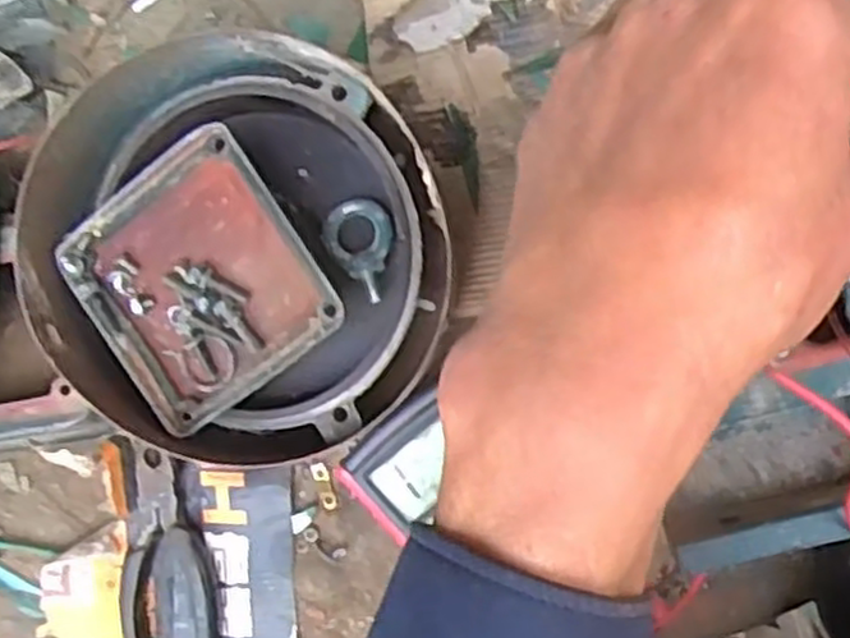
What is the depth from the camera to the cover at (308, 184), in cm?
44.1
